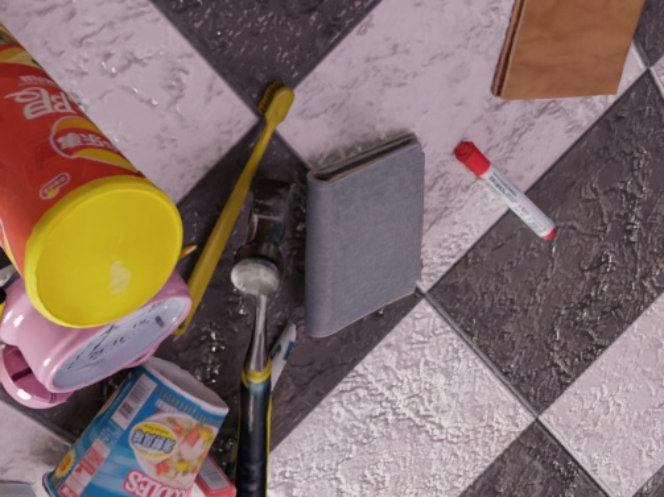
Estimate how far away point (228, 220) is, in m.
0.79
